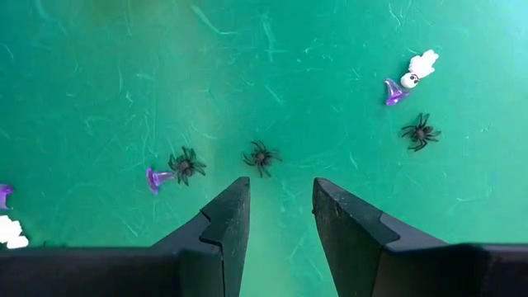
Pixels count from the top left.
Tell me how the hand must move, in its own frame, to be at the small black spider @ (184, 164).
Left by 8.1cm; down by 4.3cm; forward by 12.6cm

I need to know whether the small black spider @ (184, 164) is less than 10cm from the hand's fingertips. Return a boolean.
False

